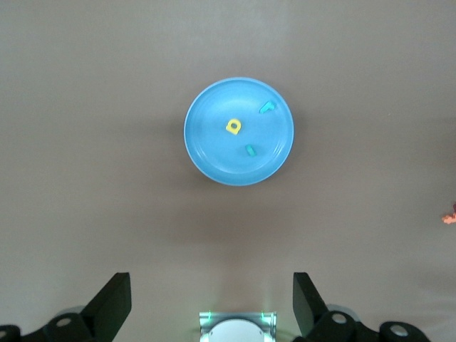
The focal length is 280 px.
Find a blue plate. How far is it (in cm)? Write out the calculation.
Location: (239, 131)
Endpoints: (184, 131), (293, 131)
Size in pixels = 293 - 184 = 109 px
Physical size ≈ 19.6 cm
Distance = focal length · physical size / size in pixels = 280 · 19.6 / 109 = 50.3 cm
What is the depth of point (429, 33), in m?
0.461
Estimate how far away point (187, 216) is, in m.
0.585
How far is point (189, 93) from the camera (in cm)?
49.5
